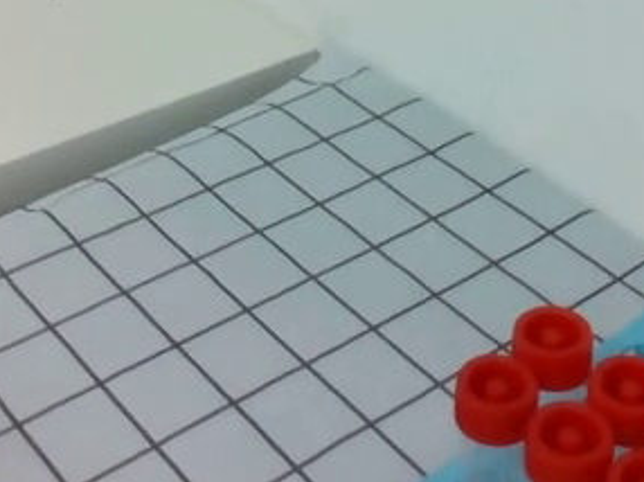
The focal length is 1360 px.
Question: Planning a pinch grasp on the cap at [552, 343]: how wide is it (cm)?
Answer: 3 cm

